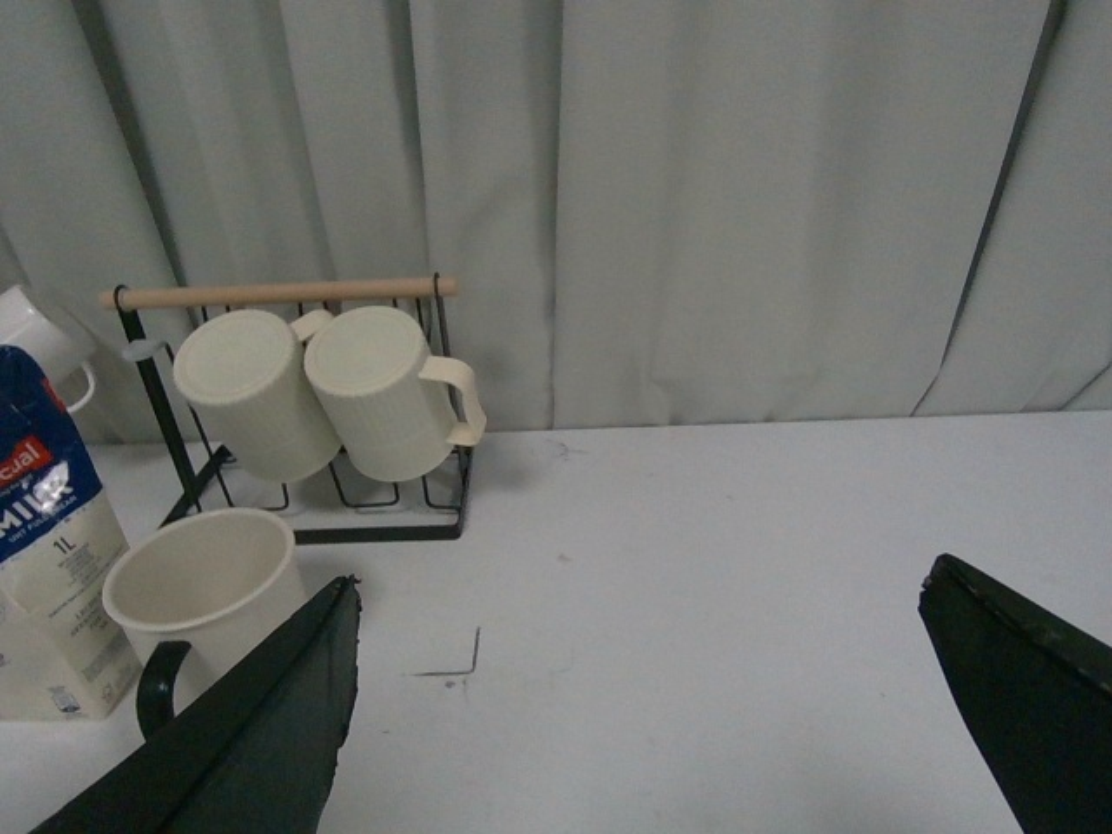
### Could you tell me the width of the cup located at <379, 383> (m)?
0.083 metres

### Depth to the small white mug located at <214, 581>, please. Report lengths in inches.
16.0 inches

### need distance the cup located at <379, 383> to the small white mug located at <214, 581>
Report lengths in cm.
15.3 centimetres

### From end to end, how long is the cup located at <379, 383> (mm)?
116 millimetres

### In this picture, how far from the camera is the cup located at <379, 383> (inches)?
16.0 inches

